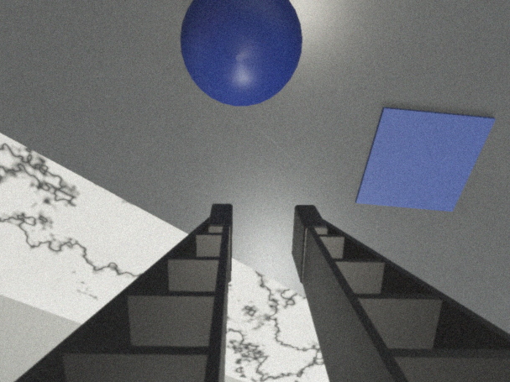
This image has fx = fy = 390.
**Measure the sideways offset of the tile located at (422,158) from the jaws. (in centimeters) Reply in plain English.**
The lateral move that lines the hand up with the tile located at (422,158) is 10.4cm to the right.

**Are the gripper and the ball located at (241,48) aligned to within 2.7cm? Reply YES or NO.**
NO.

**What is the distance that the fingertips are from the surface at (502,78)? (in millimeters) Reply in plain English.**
Straight-line range from the fingertips to the surface at (502,78): 172mm.

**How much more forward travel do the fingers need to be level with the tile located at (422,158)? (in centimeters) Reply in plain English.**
The tile located at (422,158) lies ahead of the gripper tips, along the gripper axis, by 10.1cm.

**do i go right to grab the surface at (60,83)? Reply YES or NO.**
NO.

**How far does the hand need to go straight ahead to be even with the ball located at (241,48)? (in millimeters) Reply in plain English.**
Looking down the gripper's axis, the fingertips are behind the ball located at (241,48) by 34mm.

